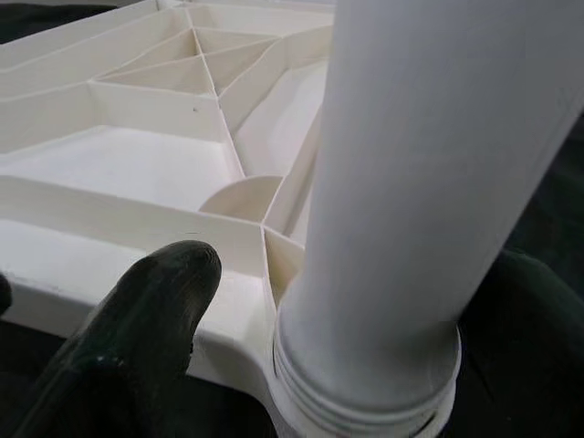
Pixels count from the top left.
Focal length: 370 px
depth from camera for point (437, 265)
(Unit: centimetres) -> approx. 5.7 centimetres
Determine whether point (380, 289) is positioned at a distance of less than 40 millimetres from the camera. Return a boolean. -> false
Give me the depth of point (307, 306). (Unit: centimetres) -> approx. 7.2 centimetres
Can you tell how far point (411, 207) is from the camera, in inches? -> approx. 2.1 inches
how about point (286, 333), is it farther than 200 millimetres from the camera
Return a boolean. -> false
